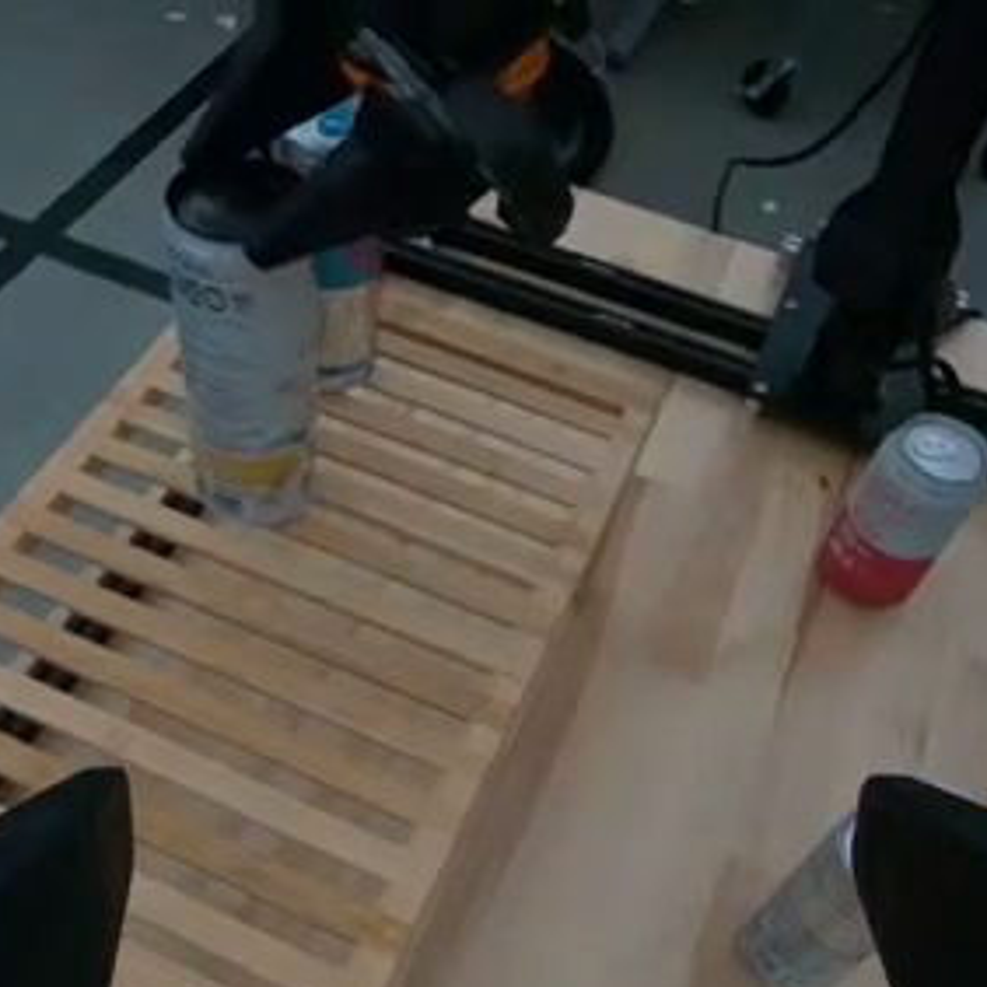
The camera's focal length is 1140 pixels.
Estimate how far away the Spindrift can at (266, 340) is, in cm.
46.3
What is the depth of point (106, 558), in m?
0.511
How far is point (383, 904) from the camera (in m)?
0.430
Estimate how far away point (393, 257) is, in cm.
89.1
